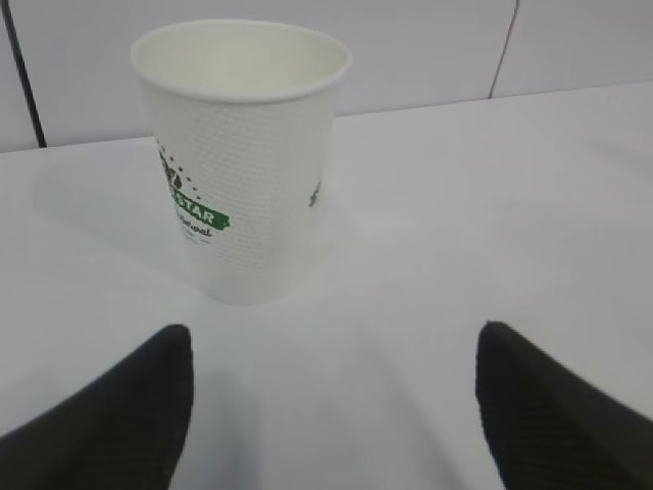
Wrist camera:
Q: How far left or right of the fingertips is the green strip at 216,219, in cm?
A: 4.9 centimetres left.
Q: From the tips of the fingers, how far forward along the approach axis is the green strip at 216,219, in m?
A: 0.096 metres.
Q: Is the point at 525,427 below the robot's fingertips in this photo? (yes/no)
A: Yes.
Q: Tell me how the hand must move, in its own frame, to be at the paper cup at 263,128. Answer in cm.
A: 2.6 centimetres left, then 4.2 centimetres up, then 8.0 centimetres forward.
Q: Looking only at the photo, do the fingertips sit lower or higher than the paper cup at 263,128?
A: Lower.
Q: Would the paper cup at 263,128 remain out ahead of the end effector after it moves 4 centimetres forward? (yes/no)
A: Yes.
